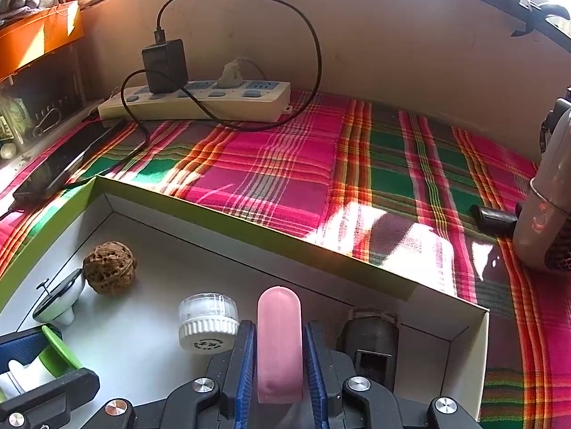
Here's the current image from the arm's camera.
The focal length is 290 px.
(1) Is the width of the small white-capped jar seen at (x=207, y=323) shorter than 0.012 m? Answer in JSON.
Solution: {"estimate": false}
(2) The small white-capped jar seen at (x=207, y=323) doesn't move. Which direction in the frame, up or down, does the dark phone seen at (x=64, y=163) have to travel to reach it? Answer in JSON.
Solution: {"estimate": "down"}
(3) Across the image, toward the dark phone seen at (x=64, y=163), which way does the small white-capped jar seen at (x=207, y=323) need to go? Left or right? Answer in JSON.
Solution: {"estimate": "left"}
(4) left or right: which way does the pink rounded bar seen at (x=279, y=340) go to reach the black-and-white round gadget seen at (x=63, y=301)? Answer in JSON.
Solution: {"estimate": "left"}
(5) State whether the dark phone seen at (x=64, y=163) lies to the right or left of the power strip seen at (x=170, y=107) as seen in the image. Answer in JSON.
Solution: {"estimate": "left"}
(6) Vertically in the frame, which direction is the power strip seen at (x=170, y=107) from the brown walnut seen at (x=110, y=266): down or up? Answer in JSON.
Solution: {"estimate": "up"}
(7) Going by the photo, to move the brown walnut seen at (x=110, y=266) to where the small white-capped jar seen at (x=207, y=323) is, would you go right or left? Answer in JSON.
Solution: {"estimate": "right"}
